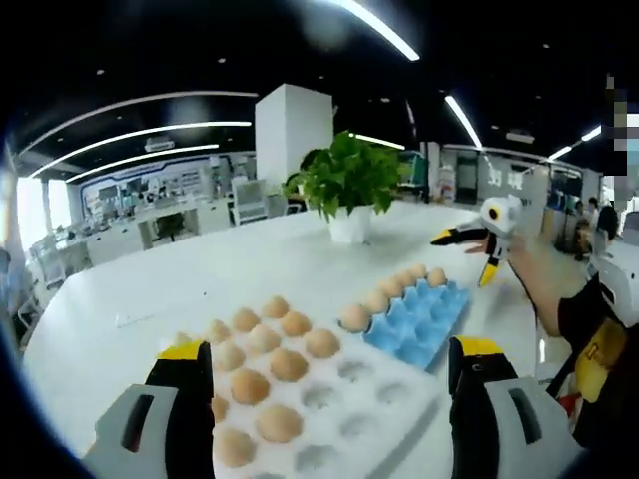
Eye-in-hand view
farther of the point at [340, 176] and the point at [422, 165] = The point at [422, 165]
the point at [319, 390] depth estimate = 17.3 cm
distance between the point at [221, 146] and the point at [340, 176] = 581.0 cm
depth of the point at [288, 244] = 70.8 cm
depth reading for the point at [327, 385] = 17.9 cm
